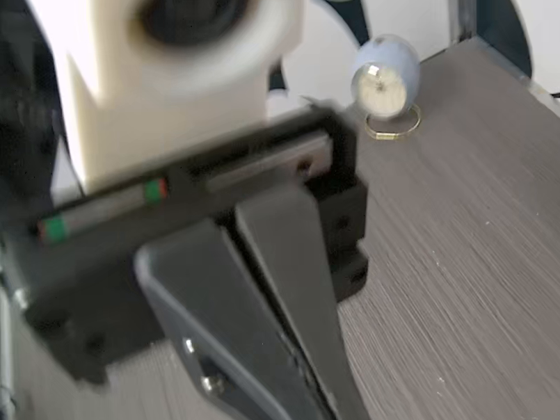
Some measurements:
From the camera, how far is the point at x=292, y=4? Report lengths in centimetres. Answer in a sentence.
The estimated depth of the point at x=292, y=4 from the camera is 8.1 centimeters.
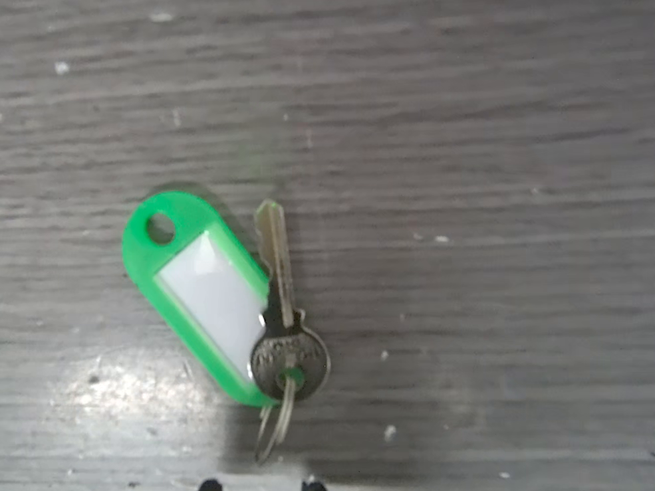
From the camera, how far is the point at x=595, y=20? Report lengths in centimetres. Answer in a sentence.
The estimated depth of the point at x=595, y=20 from the camera is 8.2 centimeters.
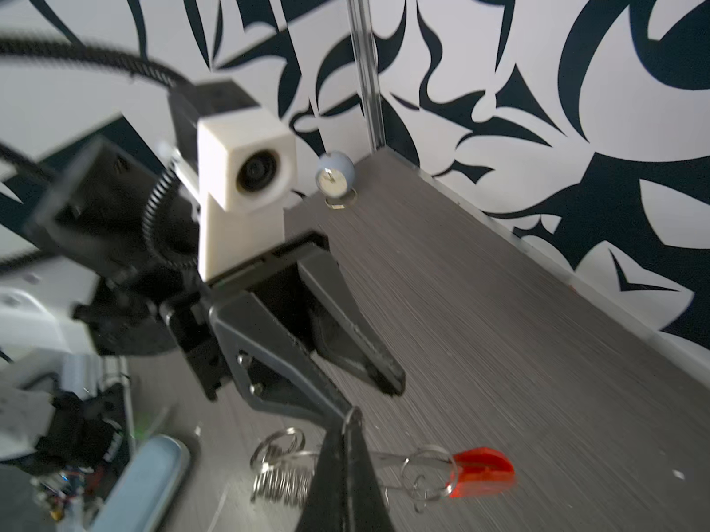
From the camera, how far is the point at x=577, y=295? Report lengths in centimetres. Answer in a sentence.
The estimated depth of the point at x=577, y=295 from the camera is 46.7 centimeters.
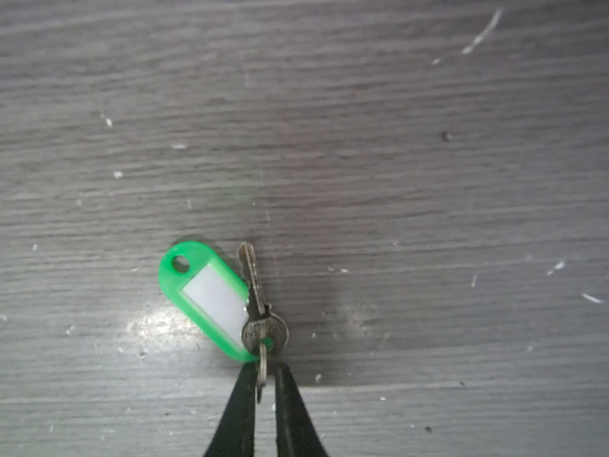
From the camera, how far is the point at x=159, y=214? Report lengths in centimetres. Answer in a sentence.
The estimated depth of the point at x=159, y=214 from the camera is 7.7 centimeters.
